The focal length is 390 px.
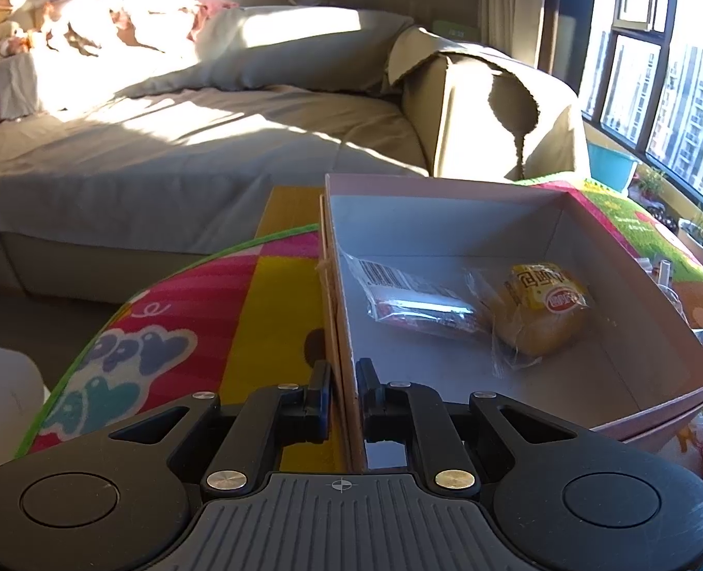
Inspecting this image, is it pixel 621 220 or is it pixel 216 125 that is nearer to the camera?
pixel 621 220

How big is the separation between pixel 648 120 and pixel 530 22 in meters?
2.25

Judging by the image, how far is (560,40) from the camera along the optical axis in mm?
899

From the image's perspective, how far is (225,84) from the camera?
1053 millimetres

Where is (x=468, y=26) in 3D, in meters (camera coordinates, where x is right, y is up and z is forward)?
(0.390, 0.840, 1.017)

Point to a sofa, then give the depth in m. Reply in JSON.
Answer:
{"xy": [184, 140], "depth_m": 0.684}

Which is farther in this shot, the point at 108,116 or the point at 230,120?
the point at 108,116

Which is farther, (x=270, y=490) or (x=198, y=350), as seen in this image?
(x=198, y=350)

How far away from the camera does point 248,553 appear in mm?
43

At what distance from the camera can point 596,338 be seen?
21.9 centimetres

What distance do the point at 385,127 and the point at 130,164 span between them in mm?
537

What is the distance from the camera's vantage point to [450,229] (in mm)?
259

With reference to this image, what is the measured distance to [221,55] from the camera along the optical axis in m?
1.00

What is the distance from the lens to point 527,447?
0.07 m

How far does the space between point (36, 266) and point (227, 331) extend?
2.985ft

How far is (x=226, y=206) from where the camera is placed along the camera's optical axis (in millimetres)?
667

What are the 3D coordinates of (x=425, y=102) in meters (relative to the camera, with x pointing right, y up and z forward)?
(0.148, 0.362, 0.699)

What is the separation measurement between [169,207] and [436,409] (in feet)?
2.31

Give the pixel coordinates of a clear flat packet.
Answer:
[416,301]

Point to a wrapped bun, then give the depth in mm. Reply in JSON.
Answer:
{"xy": [540, 311], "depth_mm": 206}

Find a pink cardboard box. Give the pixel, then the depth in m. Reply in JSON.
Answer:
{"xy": [442, 184], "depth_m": 0.241}
